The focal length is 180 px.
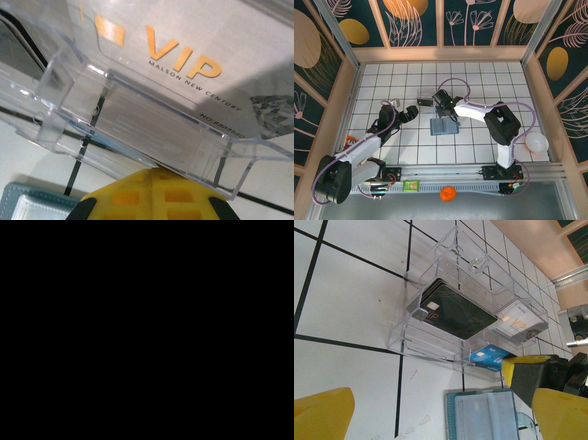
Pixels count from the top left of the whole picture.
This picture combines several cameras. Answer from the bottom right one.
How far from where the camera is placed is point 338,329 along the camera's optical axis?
0.551 ft

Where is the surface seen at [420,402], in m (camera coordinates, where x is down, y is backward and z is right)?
(0.080, -0.203, -0.023)

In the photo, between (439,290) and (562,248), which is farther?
(562,248)

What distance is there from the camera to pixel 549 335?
1.805ft

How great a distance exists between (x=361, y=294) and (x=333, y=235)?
0.222ft

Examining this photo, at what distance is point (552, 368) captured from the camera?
0.20m

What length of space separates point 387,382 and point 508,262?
45.5 centimetres

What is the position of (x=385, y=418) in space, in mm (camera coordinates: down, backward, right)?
(85, -174, -53)

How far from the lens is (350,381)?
0.16 metres

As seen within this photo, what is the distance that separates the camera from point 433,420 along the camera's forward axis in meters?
0.21

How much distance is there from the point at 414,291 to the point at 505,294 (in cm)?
26.2

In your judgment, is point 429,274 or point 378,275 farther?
point 429,274

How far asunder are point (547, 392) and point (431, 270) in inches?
9.17

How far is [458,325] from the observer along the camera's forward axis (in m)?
0.22

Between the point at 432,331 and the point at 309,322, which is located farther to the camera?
the point at 432,331

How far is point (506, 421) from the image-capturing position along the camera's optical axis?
28.3 cm

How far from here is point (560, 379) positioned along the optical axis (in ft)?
0.64
